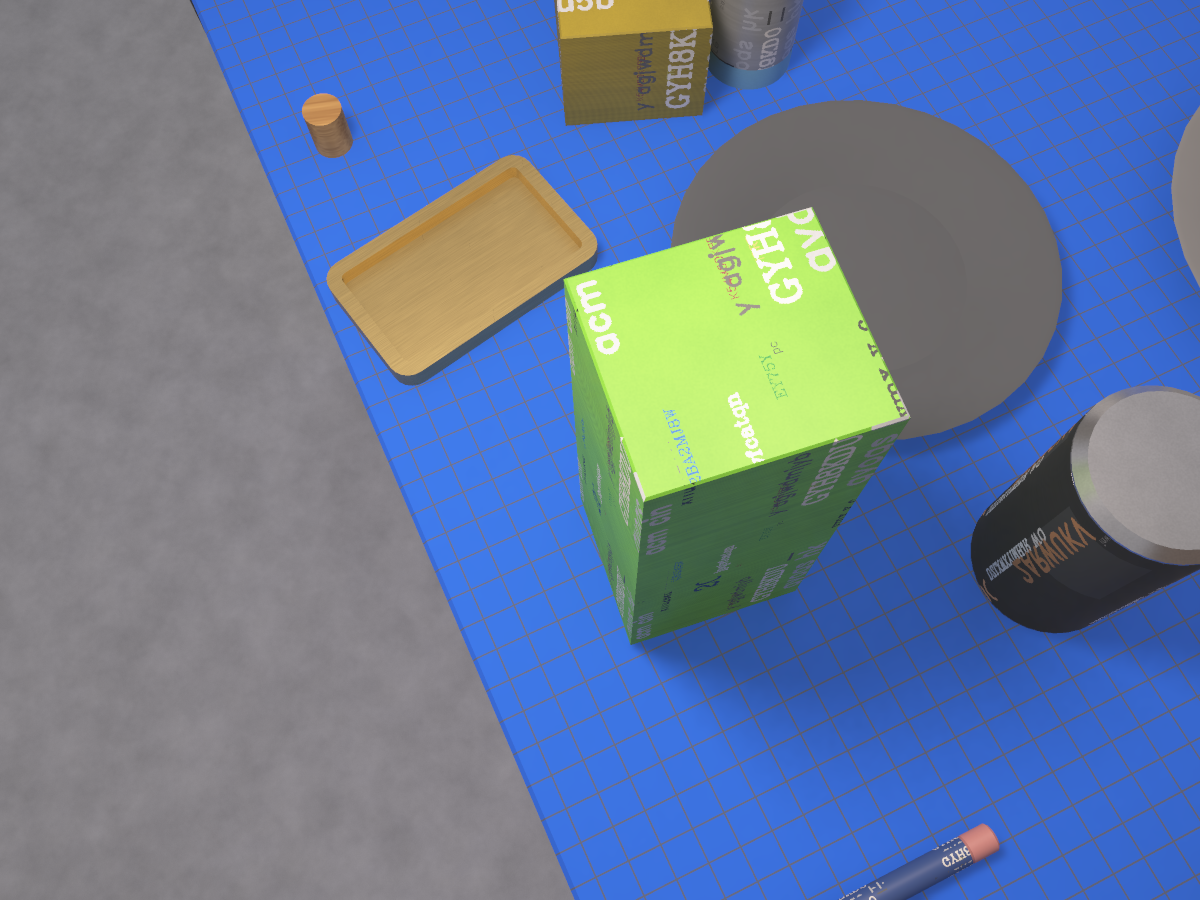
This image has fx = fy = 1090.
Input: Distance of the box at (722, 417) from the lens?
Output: 29.7 cm
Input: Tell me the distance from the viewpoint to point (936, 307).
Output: 52.9 cm
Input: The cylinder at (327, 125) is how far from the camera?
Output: 54.4 cm
